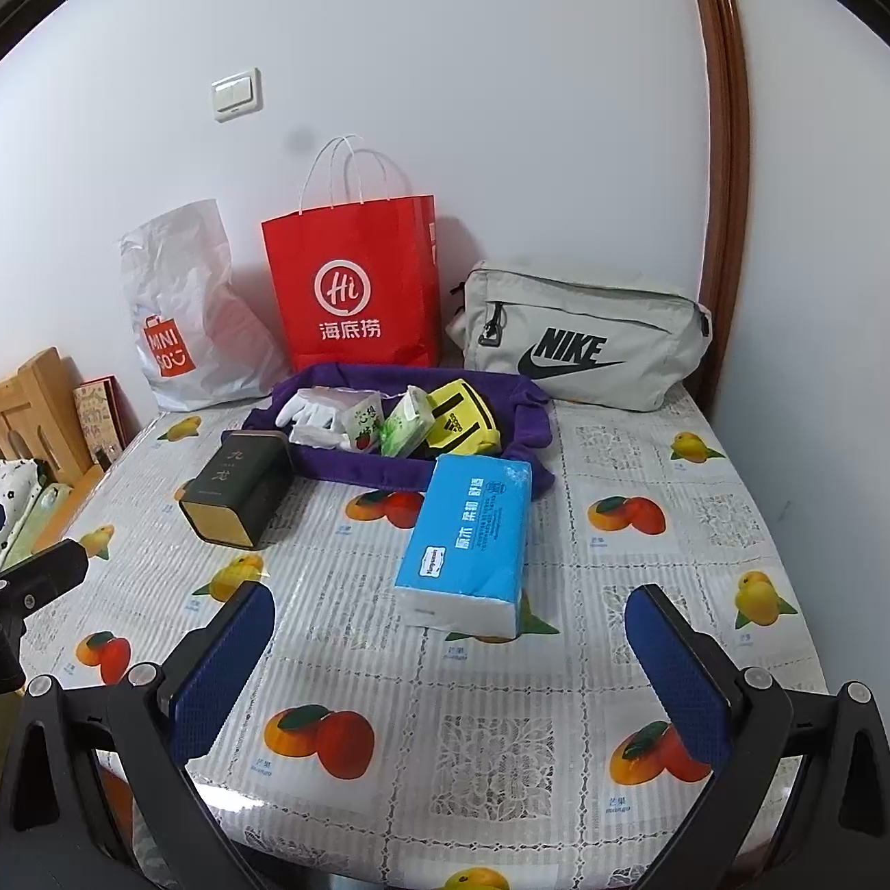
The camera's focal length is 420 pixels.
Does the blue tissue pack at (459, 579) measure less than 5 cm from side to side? no
